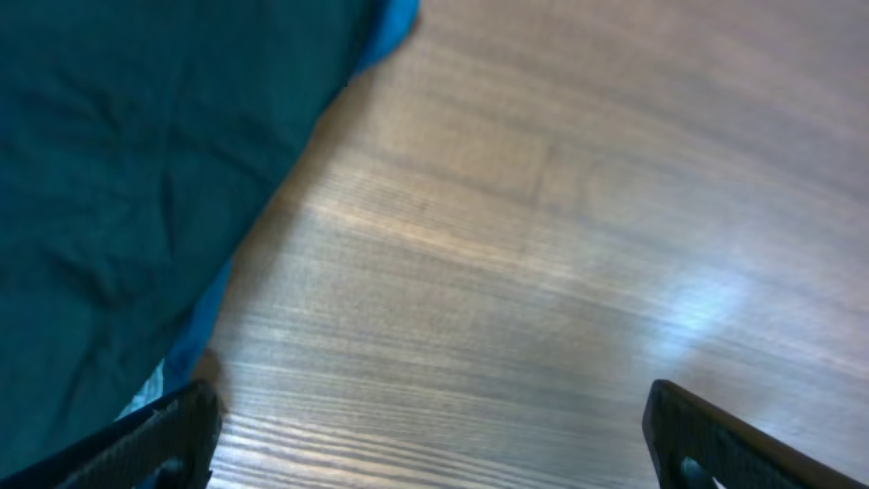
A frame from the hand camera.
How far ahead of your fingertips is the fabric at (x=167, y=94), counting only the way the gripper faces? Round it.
around 6 inches

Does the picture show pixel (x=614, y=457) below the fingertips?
yes

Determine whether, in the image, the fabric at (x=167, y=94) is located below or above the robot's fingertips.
above

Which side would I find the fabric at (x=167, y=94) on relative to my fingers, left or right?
left

